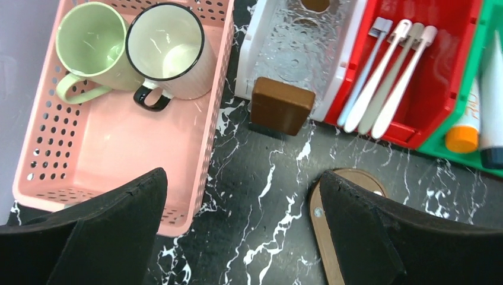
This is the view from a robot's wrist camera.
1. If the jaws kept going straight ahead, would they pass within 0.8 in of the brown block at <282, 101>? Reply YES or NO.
NO.
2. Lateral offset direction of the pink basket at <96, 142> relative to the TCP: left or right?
Left.
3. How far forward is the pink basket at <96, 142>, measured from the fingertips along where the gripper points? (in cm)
15.6 cm.
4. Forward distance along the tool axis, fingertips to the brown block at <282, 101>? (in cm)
10.4 cm.
